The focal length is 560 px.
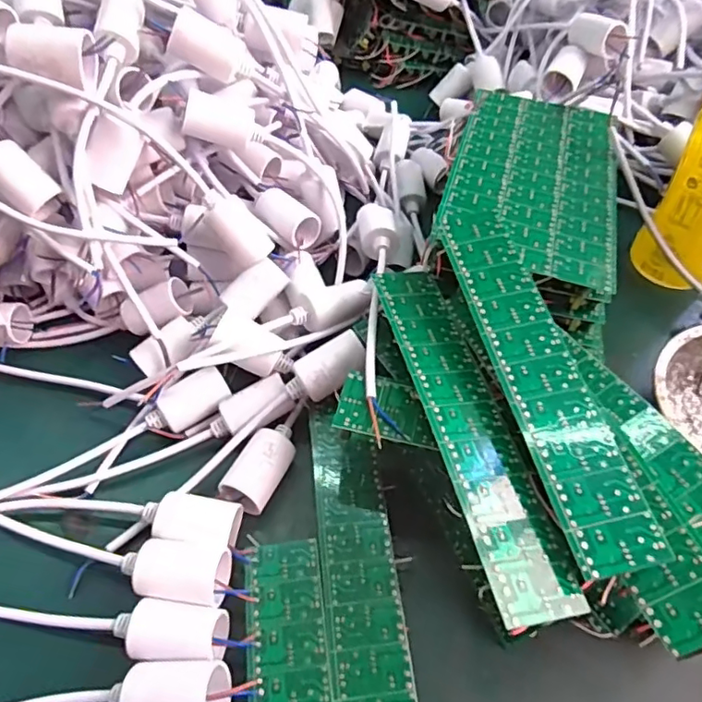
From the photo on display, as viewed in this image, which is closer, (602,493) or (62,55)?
(602,493)

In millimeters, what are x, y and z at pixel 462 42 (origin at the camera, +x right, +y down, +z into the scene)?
(124, -345, 623)

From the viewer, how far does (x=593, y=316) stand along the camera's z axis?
35.0 centimetres

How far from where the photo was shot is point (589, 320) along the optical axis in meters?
0.351

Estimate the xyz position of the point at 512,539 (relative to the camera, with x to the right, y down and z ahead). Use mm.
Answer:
(68, 80, 236)

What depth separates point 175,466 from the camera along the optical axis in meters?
0.352

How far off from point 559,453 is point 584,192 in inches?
8.23

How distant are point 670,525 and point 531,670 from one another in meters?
0.102

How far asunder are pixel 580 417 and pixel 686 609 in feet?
0.285

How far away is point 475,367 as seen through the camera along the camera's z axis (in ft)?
0.976

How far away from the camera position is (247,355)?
345 millimetres

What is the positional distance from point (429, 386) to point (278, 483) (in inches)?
4.45

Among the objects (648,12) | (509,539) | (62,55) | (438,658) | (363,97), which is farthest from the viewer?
(363,97)

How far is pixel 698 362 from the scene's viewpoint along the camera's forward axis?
37.2 centimetres

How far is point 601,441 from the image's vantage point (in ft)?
0.833

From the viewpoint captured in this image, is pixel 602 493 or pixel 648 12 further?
pixel 648 12

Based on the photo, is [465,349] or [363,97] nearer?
[465,349]

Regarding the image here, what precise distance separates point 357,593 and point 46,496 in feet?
0.632

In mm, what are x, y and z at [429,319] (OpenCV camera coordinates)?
(45, -18, 319)

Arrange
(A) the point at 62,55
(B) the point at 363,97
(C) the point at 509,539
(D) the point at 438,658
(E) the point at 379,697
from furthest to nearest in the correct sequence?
(B) the point at 363,97, (A) the point at 62,55, (D) the point at 438,658, (E) the point at 379,697, (C) the point at 509,539

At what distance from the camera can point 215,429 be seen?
1.144 ft

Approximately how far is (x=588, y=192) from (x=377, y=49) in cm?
36.2

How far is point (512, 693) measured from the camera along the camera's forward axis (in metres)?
0.272
